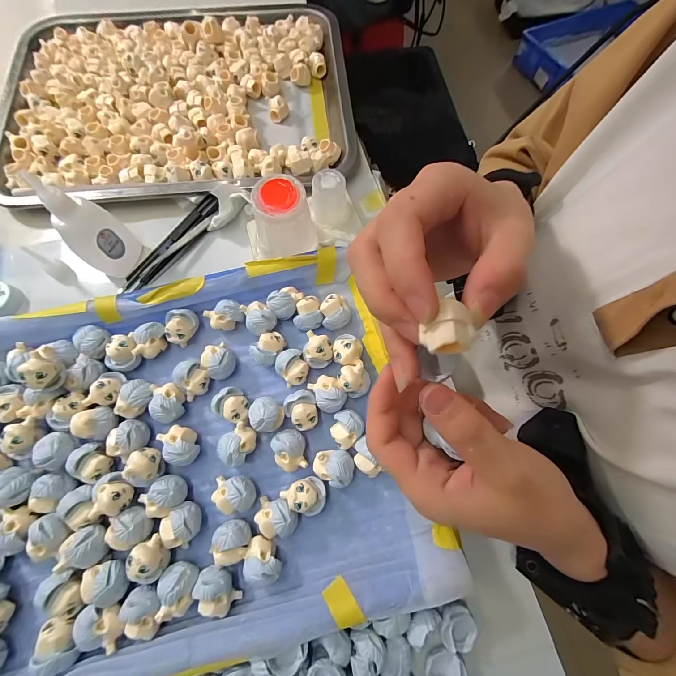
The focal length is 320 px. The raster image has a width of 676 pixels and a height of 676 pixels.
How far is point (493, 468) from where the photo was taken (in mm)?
141

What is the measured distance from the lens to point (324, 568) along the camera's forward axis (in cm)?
21.7

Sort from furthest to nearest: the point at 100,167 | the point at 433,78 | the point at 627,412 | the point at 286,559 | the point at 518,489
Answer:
the point at 433,78, the point at 100,167, the point at 286,559, the point at 627,412, the point at 518,489

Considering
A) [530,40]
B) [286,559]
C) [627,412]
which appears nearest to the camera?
[627,412]

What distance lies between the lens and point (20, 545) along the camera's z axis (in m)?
0.209

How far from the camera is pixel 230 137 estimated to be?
32.0cm

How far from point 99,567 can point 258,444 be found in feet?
0.394

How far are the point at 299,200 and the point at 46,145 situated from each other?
28.5cm

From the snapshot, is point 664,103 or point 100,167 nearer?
point 664,103

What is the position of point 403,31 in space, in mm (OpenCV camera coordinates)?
(174, -814, 858)

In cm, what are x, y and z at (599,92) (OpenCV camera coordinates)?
(16.3, -15.3, 20.2)

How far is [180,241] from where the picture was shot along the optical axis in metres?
0.295

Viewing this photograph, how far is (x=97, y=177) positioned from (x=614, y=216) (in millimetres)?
411

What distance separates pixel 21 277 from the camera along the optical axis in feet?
0.943

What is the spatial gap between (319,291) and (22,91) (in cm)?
37.6

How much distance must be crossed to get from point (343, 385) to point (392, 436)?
0.078 m

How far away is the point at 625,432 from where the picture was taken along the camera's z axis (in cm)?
16.9

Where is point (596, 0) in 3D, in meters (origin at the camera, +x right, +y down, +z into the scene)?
(1.132, -1.479, 1.418)

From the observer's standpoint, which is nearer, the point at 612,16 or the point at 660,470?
the point at 660,470

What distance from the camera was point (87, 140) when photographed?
0.310m

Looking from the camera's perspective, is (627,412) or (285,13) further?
(285,13)

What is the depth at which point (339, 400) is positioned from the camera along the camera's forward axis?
0.234m

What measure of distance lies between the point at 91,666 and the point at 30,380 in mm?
175
